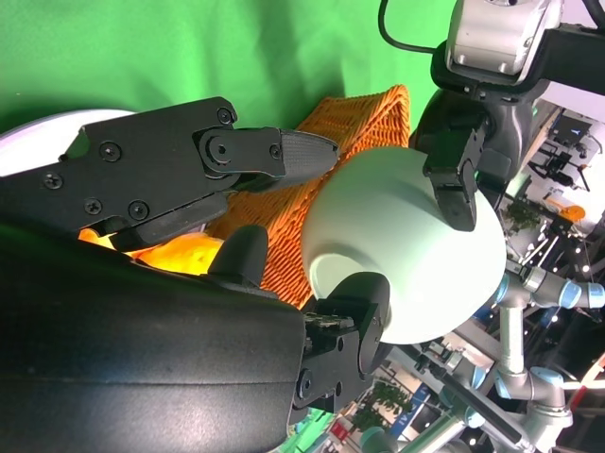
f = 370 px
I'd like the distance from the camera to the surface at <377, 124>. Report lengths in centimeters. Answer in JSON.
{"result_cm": 44}
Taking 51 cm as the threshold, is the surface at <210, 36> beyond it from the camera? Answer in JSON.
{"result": false}
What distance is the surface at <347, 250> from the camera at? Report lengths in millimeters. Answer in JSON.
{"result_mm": 292}
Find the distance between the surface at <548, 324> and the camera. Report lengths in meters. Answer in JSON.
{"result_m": 4.72}
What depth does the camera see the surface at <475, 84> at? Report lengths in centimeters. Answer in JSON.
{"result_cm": 24}
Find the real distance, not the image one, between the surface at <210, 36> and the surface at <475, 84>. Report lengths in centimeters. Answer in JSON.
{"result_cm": 19}
